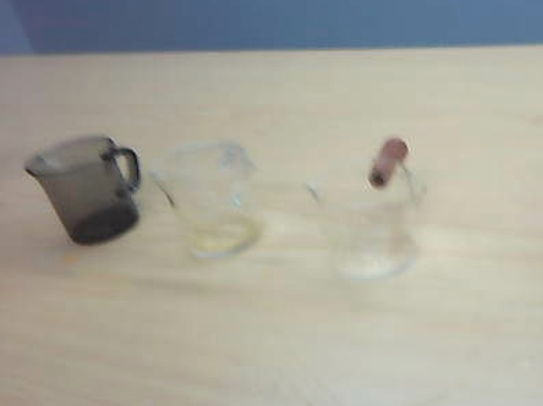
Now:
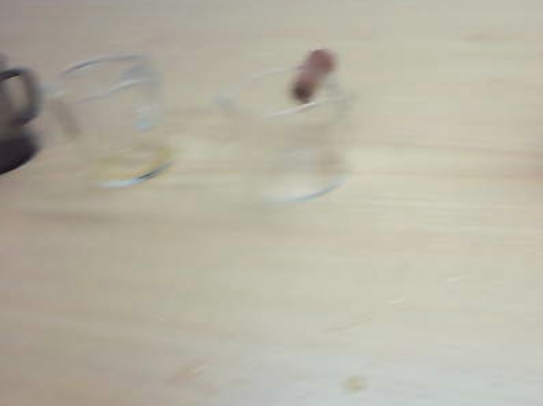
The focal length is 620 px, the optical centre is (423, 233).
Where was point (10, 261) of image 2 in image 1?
[118, 325]
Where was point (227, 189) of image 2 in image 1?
[311, 264]
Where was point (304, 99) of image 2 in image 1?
[380, 186]
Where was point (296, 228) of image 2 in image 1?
[375, 306]
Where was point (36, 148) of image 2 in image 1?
[137, 216]
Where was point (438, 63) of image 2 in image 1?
[504, 148]
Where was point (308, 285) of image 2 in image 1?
[388, 362]
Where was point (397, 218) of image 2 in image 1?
[469, 300]
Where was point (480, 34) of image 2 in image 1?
out of view
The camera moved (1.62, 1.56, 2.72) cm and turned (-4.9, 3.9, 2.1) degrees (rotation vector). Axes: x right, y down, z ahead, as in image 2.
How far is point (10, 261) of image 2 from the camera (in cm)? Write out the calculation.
In image 1: (118, 325)
Lens distortion: small
Without the rotation = (118, 325) rotated by (4.9, -3.9, -2.1) degrees = (70, 286)
Parallax in x = 70 - 10 = 60 px
Pixels from centre = 70 - 423 = -353 px
Depth = (focal length * move right - pixels from centre * move ahead) / parallax = (620 * 1.62 - (-353) * 2.72) / 60 = (1004.4 - (-960.16)) / 60 = 1964.56 / 60 = 32.7 cm
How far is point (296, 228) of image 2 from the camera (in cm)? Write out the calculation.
In image 1: (375, 306)
Lens distortion: small
Without the rotation = (375, 306) rotated by (4.9, -3.9, -2.1) degrees = (334, 255)
Parallax in x = 334 - 296 = 38 px
Pixels from centre = 334 - 423 = -89 px
Depth = (focal length * move right - pixels from centre * move ahead) / parallax = (620 * 1.62 - (-89) * 2.72) / 38 = (1004.4 - (-242.08)) / 38 = 1246.48 / 38 = 32.8 cm
